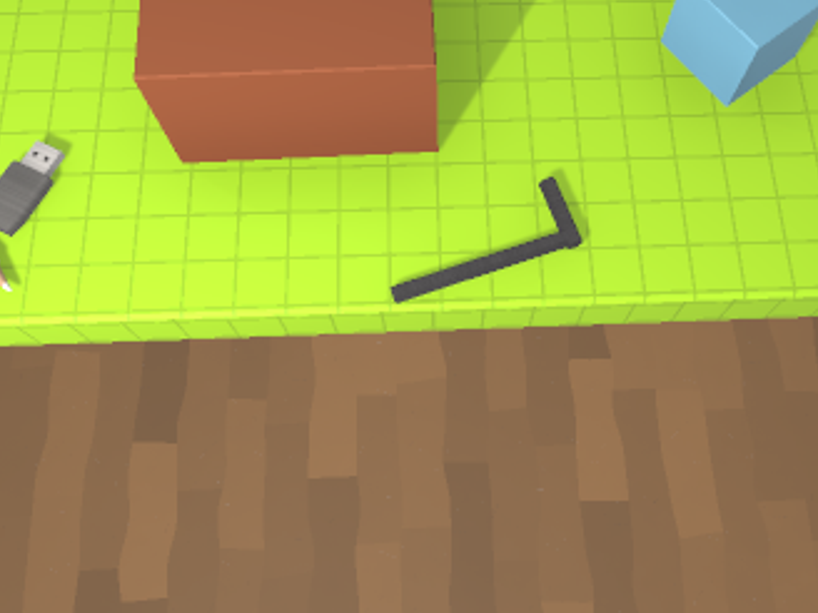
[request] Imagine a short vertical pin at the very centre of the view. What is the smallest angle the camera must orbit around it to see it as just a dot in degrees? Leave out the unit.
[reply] 20
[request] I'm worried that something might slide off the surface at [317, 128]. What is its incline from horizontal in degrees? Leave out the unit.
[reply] 90
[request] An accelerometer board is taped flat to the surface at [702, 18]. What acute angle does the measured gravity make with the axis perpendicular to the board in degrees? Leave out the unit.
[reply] 89
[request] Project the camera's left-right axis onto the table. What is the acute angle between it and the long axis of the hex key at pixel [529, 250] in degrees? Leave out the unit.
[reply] 19
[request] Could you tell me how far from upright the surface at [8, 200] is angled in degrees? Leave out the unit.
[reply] 89
